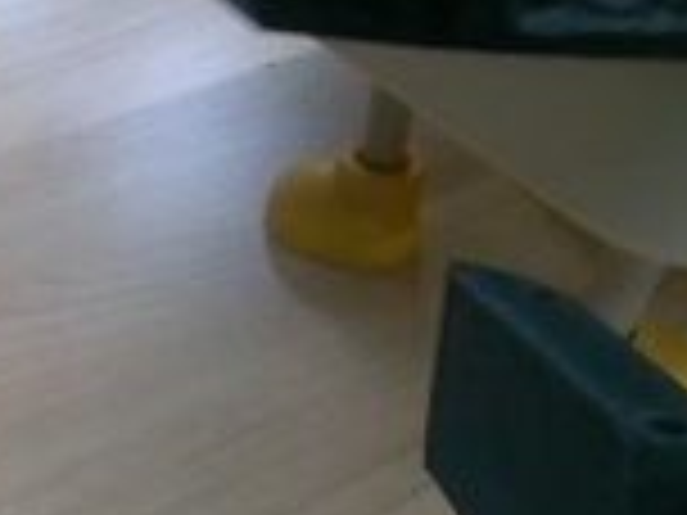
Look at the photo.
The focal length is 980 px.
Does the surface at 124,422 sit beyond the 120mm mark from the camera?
Yes.
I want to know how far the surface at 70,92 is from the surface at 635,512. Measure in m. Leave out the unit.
0.307
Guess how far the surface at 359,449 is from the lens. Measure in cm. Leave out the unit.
24.9
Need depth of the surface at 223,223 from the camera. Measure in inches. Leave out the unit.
12.1
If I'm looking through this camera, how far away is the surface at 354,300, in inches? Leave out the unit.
11.4
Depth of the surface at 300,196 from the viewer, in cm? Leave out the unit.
30.3
